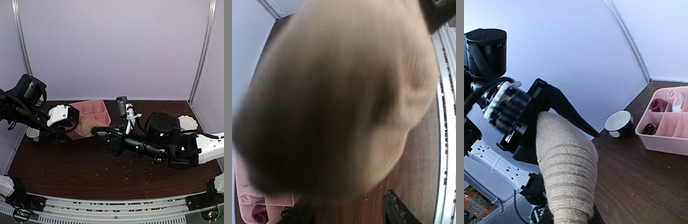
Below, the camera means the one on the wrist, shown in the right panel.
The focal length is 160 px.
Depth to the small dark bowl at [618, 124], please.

56.2 cm

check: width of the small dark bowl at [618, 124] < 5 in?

yep

